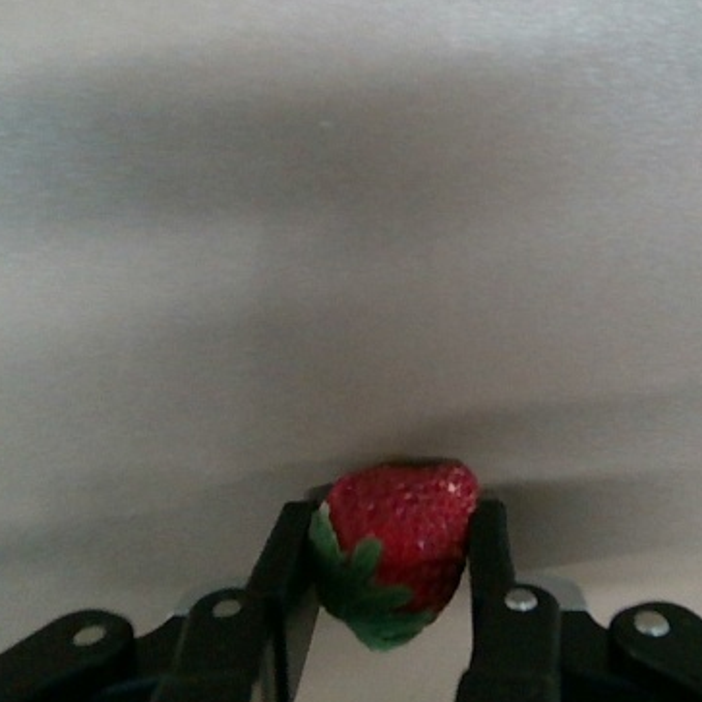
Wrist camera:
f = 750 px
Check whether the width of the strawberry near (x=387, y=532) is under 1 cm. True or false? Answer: false
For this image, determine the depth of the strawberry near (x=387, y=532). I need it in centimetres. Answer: 13.8
